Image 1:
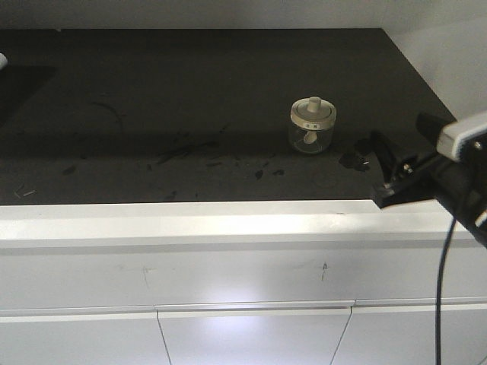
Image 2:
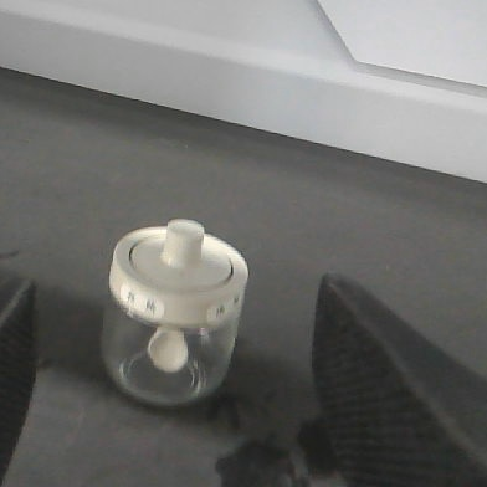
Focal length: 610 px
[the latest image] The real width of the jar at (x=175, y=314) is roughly 0.077 metres.
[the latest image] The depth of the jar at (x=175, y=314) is 0.330 metres.
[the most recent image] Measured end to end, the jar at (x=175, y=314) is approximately 0.112 metres.
